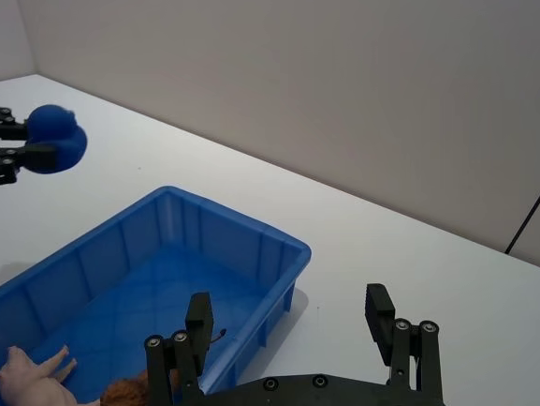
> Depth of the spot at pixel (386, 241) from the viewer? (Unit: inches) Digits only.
18.3
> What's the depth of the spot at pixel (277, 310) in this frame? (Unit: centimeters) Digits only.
33.5
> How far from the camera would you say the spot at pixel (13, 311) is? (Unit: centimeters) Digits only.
27.7
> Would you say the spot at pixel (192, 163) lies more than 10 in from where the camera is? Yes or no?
Yes.
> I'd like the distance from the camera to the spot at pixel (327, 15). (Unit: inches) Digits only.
17.7
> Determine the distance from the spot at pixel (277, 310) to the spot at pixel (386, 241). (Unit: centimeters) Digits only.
19.8
